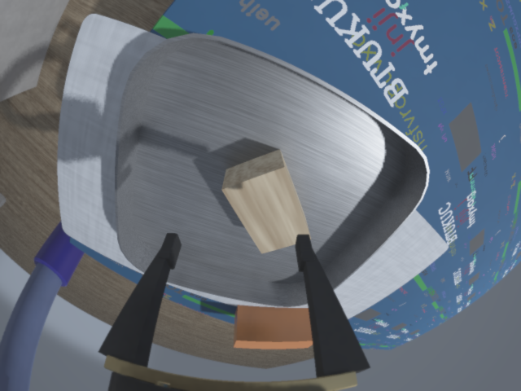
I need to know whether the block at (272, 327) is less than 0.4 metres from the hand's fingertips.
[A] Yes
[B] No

[A] Yes

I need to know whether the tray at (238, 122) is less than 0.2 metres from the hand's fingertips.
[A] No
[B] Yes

[B] Yes

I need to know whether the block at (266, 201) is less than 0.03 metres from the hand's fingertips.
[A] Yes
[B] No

[B] No

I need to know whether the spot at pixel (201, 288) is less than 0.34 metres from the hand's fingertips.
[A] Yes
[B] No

[A] Yes

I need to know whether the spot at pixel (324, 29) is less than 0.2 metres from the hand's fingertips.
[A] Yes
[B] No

[A] Yes

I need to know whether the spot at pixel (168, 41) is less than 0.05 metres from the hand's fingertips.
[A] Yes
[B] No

[B] No

